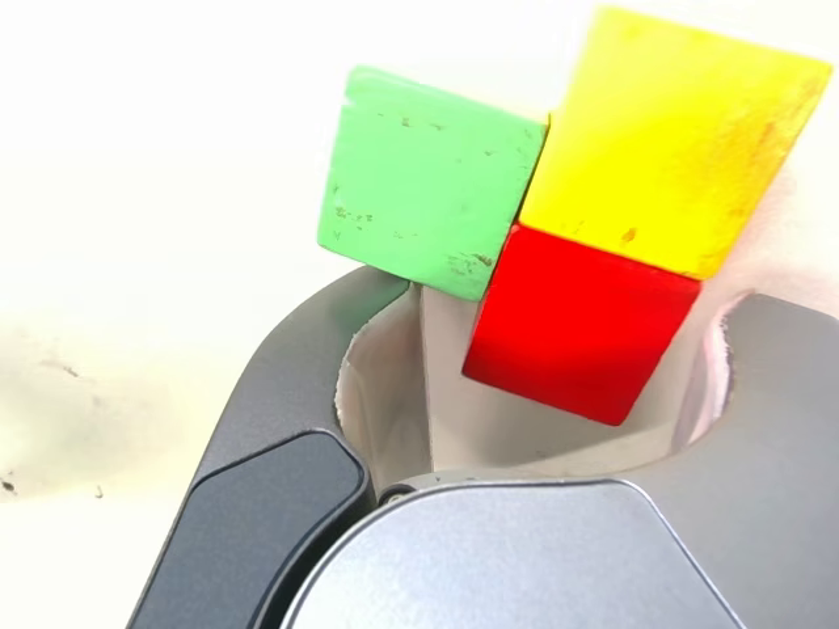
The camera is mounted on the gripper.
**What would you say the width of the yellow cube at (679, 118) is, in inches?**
1.5 inches.

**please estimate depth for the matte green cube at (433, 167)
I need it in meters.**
0.097 meters.

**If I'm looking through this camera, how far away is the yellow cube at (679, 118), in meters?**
0.085 meters.

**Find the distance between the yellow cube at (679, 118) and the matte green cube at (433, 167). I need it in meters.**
0.043 meters.

